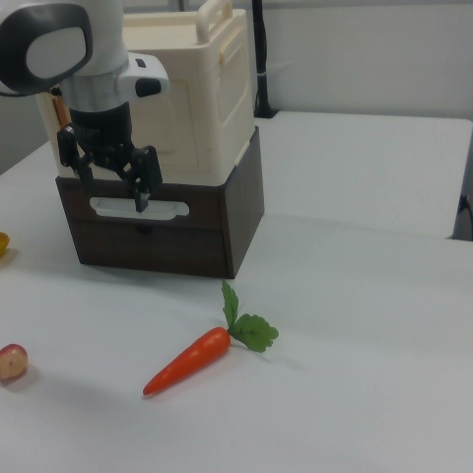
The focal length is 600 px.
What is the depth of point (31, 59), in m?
0.59
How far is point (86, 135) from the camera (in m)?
0.74
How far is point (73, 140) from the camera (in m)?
0.81
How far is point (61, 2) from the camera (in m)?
0.60
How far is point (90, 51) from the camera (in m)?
0.64
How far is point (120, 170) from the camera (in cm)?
78.5
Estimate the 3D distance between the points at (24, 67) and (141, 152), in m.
0.21
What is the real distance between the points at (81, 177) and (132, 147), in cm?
10.9
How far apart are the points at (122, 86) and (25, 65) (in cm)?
13.9
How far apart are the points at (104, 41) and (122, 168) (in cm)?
17.8
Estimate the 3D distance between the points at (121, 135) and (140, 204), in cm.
11.1
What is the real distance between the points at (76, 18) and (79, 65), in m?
0.05
